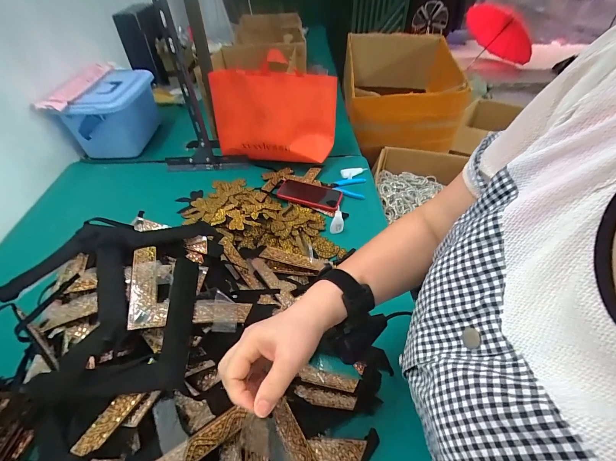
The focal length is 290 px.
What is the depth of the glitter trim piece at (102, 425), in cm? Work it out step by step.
Endpoints: (132, 394), (78, 456)
Real span ≈ 9.3 cm
Span in the image = √((132 - 78)² + (456 - 394)²) = 82 px
Depth = focal length · real span / span in the image = 290 · 9.3 / 82 = 32.9 cm
